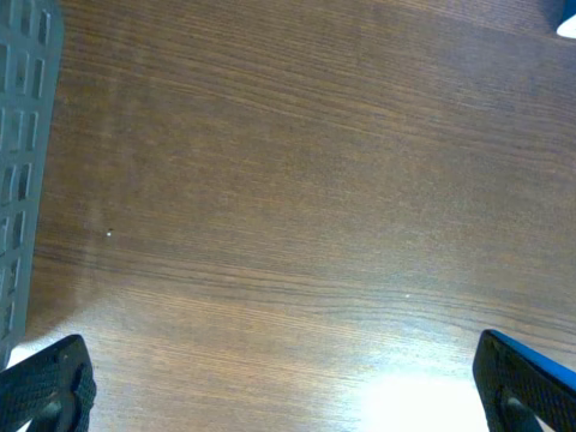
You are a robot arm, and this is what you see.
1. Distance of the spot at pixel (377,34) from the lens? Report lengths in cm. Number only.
32.4
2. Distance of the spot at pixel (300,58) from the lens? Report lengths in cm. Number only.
32.5
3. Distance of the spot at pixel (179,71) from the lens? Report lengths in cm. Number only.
32.1
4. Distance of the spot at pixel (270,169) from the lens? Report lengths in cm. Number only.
33.9
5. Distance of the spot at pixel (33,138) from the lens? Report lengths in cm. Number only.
30.0
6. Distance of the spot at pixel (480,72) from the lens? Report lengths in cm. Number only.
33.4
